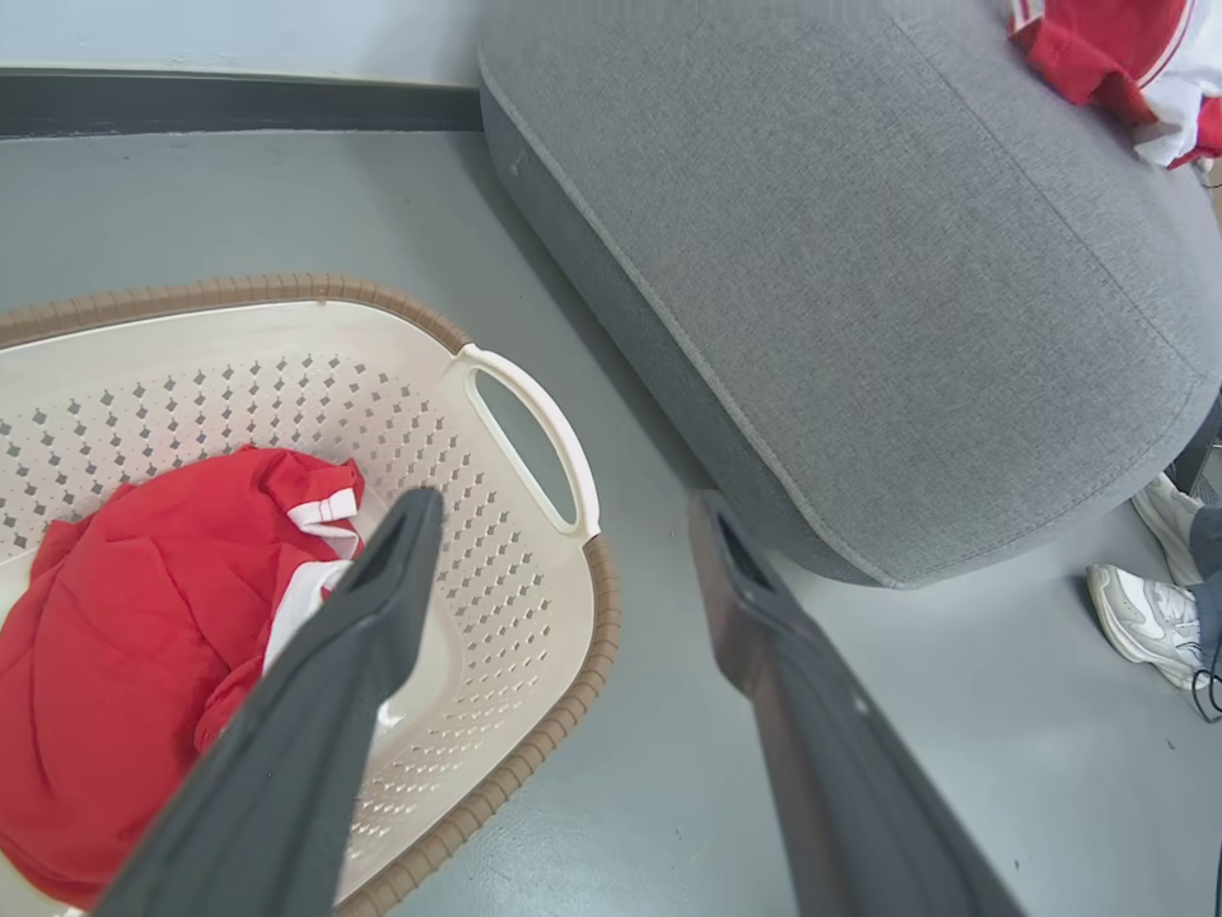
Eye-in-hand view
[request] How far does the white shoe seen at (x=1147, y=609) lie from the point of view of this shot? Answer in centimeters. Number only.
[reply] 75.3
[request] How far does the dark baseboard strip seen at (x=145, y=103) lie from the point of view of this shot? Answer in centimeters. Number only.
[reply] 42.1
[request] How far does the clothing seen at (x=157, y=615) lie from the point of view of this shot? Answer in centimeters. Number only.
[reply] 27.7
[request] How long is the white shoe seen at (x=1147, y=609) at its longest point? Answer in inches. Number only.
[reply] 6.5
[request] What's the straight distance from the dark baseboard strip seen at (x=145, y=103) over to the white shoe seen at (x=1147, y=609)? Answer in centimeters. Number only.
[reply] 118.0
